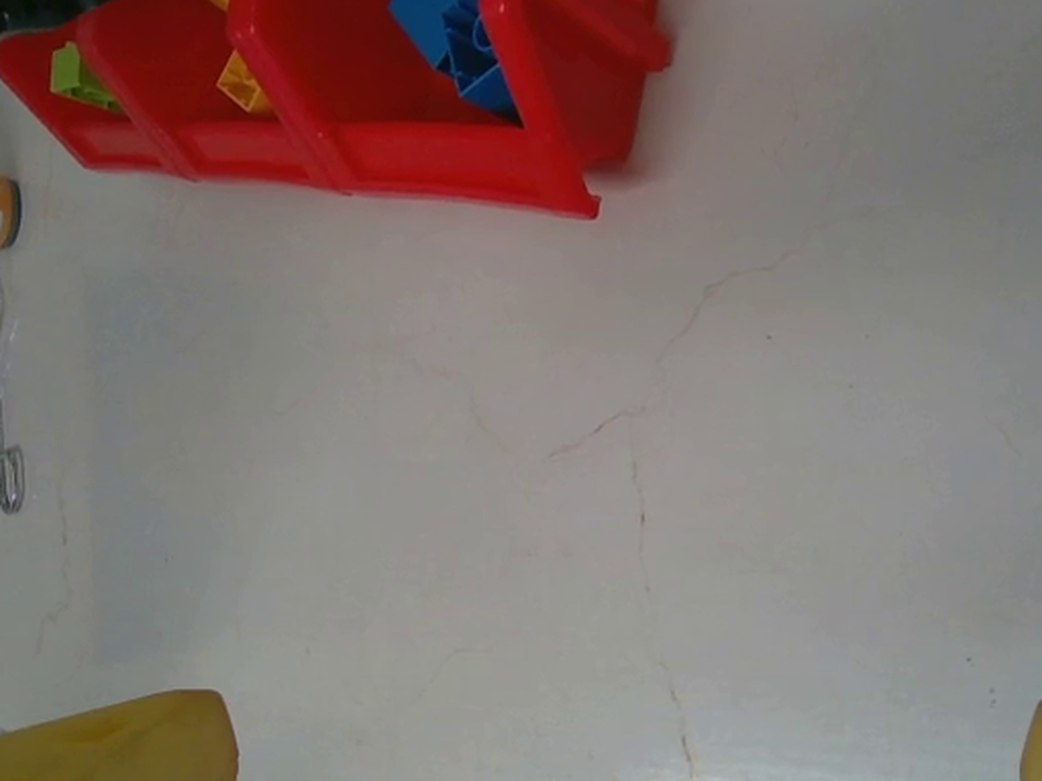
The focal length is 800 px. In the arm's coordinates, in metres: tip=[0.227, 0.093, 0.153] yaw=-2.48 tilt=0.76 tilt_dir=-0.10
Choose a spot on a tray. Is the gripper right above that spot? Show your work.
Tray: at (439, 162)
Where the gripper would land: (932, 588)
Gap right in the image ≈ -0.145 m
Gap up in the image ≈ 0.133 m
Image right, in the arm's axes = (cos(yaw), sin(yaw)) = (cos(-2.48), sin(-2.48)) = (-0.789, -0.614)
Image up, in the arm's axes = (-sin(yaw), cos(yaw)) = (0.614, -0.789)
Move = gap right · image right + gap up · image up = -0.145 · (-0.789, -0.614) + 0.133 · (0.614, -0.789) = (0.196, -0.016) m
Goal = tip + move = (0.227, 0.093) + (0.196, -0.016) = (0.423, 0.077) m
Length of the move = √(0.196² + (-0.016)²) = 0.197 m
Lined up (within 0.02 m)? 0.197 ≥ 0.02, so no
